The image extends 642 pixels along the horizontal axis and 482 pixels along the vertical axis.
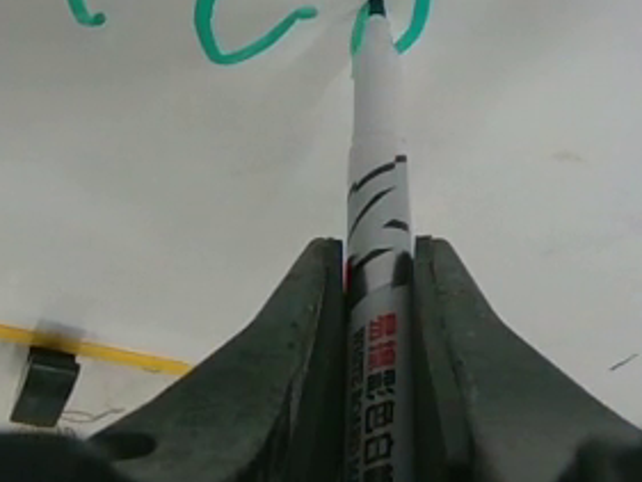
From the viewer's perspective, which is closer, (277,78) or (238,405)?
(238,405)

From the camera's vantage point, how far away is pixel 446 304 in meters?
0.115

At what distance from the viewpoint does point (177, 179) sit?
222 mm

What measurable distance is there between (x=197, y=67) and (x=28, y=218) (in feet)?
0.220

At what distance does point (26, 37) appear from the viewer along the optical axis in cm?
19.0

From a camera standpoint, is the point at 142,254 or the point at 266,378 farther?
the point at 142,254

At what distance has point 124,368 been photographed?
318mm

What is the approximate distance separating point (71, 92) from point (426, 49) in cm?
7.2

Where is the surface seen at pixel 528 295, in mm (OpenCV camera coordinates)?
(55, 14, 262)

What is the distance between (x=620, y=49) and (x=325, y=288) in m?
0.102

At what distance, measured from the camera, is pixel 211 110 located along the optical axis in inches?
7.95

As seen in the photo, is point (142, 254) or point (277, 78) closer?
point (277, 78)

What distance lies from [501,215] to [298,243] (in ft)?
0.168

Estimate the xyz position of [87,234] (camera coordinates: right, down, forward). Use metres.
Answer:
(-0.055, -0.002, 0.239)

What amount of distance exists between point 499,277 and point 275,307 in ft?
0.490

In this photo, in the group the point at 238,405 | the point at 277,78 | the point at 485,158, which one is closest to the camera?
the point at 238,405

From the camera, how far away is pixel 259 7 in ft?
0.585

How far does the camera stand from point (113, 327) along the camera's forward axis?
281 mm

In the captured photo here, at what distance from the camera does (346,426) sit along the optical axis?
0.114 meters

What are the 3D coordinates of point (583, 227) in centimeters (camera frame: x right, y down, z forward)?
(6.4, -0.4, 23.8)

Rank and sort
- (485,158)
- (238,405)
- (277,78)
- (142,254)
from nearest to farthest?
(238,405), (277,78), (485,158), (142,254)

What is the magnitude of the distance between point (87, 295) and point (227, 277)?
0.120 feet

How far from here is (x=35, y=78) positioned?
0.648ft
